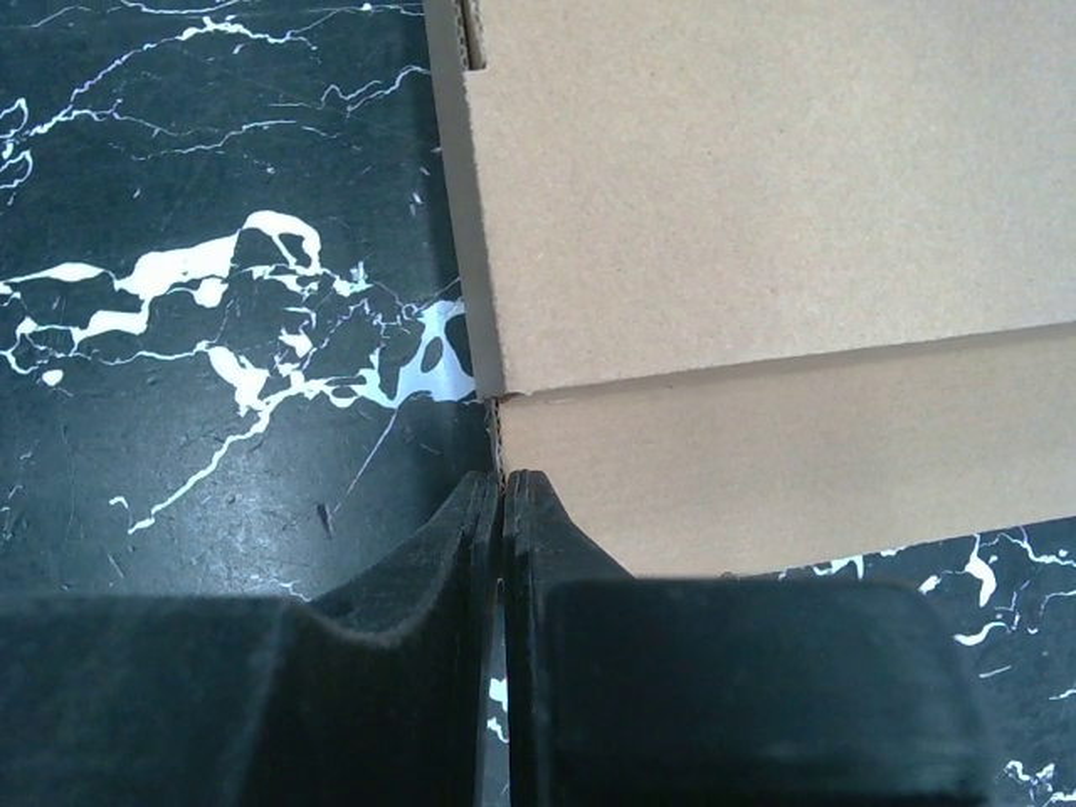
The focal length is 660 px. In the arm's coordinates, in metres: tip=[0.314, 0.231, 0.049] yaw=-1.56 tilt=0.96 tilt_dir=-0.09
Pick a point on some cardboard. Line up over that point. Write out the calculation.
Cardboard: pixel (760, 227)
Spot straight below the gripper: (488, 479)
Gap right in the image ~ 0.047 m
Gap up in the image ~ 0.052 m
Image right, in the arm's axes = (cos(yaw), sin(yaw)) = (cos(-1.56), sin(-1.56)) = (0.011, -1.000)
Image up, in the arm's axes = (-sin(yaw), cos(yaw)) = (1.000, 0.011)
Move = gap right * image right + gap up * image up = 0.047 * (0.011, -1.000) + 0.052 * (1.000, 0.011) = (0.053, -0.046) m
Goal = tip + move = (0.314, 0.231) + (0.053, -0.046) = (0.367, 0.185) m
Length of the move = sqrt(0.053**2 + (-0.046)**2) = 0.070 m
Already lined up (within 0.02 m)? 0.070 >= 0.02, so no
